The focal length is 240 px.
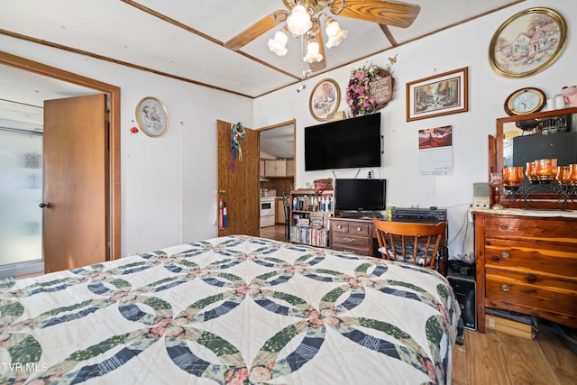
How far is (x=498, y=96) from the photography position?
7.07ft

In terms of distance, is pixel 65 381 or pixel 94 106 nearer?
pixel 65 381

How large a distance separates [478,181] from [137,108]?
3.84m

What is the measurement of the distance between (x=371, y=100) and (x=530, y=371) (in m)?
2.62

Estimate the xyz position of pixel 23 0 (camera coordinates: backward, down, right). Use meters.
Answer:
(-1.87, -1.51, -2.08)

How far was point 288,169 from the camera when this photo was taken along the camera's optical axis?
712cm

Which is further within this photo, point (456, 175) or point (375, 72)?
point (375, 72)

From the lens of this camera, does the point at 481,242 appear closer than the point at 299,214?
Yes

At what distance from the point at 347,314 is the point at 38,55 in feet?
11.7

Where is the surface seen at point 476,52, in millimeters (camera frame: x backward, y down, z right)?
(-2250, -1319, 1775)

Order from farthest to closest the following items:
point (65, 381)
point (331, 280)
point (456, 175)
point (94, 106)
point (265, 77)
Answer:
point (265, 77)
point (94, 106)
point (456, 175)
point (331, 280)
point (65, 381)

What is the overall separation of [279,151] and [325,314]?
645 centimetres

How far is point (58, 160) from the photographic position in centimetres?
285

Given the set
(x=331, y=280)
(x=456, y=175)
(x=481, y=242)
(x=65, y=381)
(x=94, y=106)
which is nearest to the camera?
(x=65, y=381)

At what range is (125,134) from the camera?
2889 mm

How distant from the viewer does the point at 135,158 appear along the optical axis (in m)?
2.97

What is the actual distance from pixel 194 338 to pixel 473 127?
278cm

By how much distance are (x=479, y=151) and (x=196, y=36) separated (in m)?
2.98

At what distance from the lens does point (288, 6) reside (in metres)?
1.52

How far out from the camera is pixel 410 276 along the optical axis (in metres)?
1.09

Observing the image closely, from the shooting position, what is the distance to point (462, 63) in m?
2.32

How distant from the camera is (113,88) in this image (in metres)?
2.78

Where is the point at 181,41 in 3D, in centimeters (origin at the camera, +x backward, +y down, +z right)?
(-250, -158, -112)
